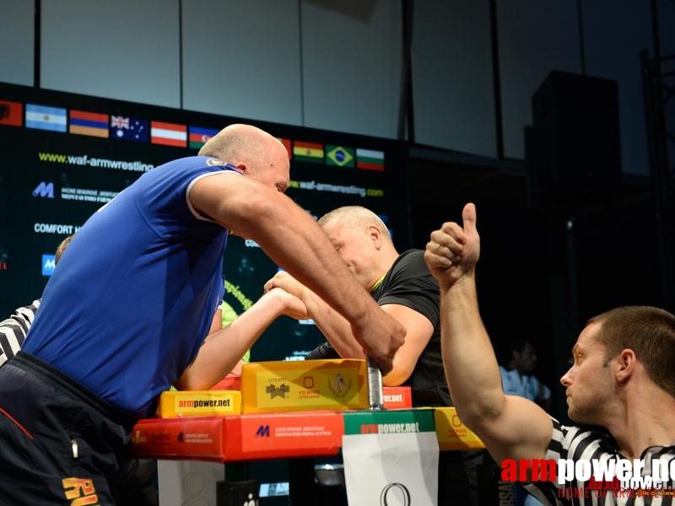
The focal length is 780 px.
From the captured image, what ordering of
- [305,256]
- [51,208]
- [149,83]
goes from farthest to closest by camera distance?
1. [149,83]
2. [51,208]
3. [305,256]

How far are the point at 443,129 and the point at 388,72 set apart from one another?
653 mm

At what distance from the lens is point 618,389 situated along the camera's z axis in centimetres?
187

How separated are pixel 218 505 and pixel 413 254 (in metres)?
1.24

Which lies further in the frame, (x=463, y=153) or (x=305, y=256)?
(x=463, y=153)

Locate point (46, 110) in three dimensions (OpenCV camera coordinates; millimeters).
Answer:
(-1643, -808, 4367)

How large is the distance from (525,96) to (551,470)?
5463 mm

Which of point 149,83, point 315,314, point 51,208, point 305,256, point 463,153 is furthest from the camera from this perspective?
point 463,153

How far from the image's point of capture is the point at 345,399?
1540mm

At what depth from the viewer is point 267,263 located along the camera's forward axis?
490 centimetres

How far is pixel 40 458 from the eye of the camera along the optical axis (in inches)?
56.7

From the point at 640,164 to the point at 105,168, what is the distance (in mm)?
4987

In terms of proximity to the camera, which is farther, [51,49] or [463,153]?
[463,153]

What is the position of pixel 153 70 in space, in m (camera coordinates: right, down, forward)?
(-1.22, -1.21, 5.13)

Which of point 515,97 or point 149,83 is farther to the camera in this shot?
point 515,97

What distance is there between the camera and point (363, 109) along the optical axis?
592 cm

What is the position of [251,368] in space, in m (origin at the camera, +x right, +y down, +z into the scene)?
(-0.17, 0.22, 1.50)

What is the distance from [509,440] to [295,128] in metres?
3.80

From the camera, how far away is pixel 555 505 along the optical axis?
5.86 ft

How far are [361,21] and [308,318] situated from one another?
14.3 ft

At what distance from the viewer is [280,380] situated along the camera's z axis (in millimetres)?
1507

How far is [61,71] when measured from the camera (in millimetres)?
4858

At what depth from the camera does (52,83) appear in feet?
15.8
